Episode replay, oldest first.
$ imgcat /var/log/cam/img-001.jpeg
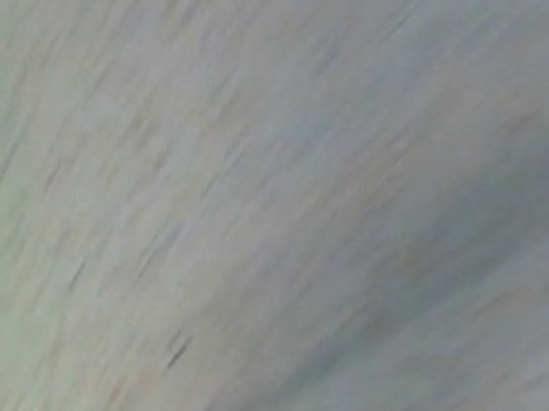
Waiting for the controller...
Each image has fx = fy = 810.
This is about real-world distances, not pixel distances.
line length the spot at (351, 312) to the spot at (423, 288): 2.0 cm
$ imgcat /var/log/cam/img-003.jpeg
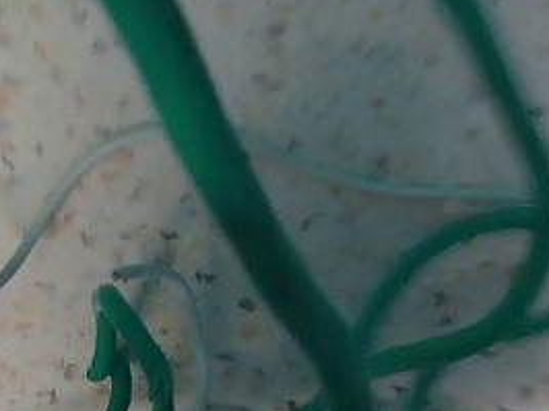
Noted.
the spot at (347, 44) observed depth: 12.1 cm
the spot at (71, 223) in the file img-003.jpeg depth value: 12.6 cm
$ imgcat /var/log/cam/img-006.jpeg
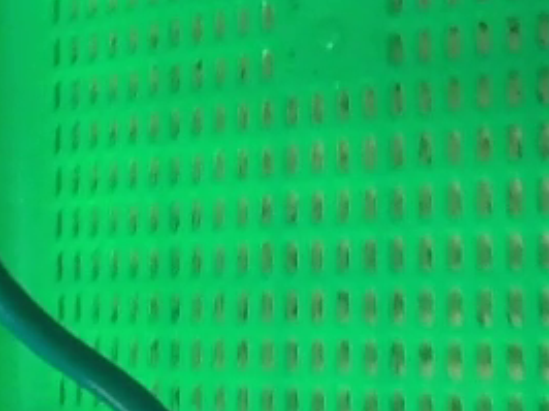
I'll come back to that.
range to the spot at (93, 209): 22.4 cm
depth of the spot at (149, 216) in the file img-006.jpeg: 21.5 cm
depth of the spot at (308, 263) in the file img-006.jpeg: 19.4 cm
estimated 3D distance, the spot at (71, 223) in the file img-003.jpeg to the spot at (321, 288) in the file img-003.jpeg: 3.9 cm
